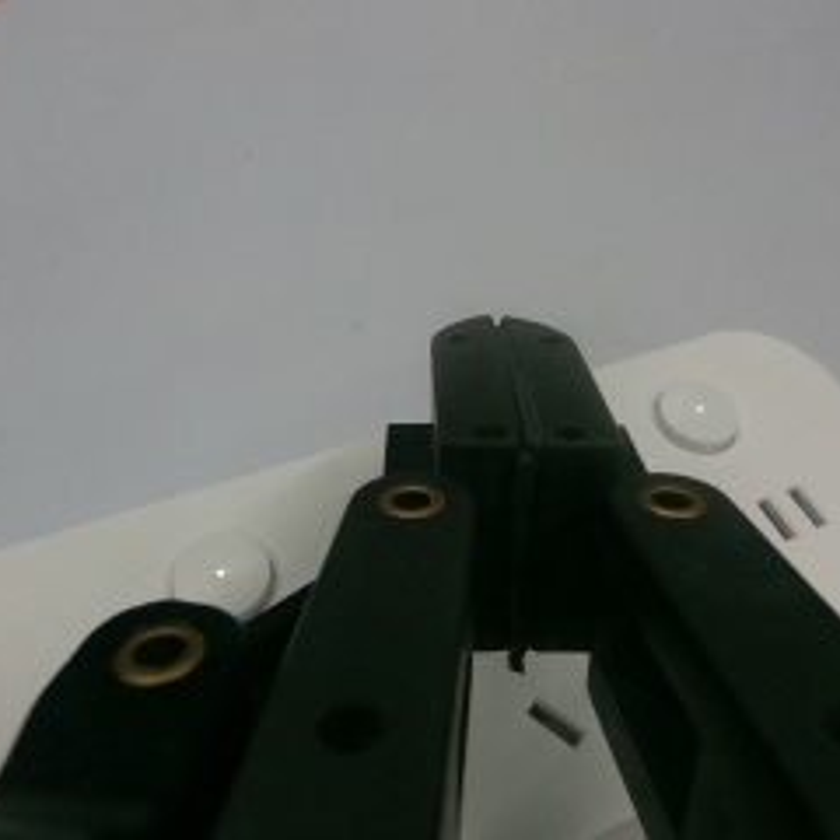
**Question:** Is one of the round white buttons more than 1 inch in width? Write 1 for yes and 0 for no.
**Answer:** 0

**Question:** How far back from the lens is the round white buttons? No need to be exact. Write numbers in words.
**Answer:** five inches

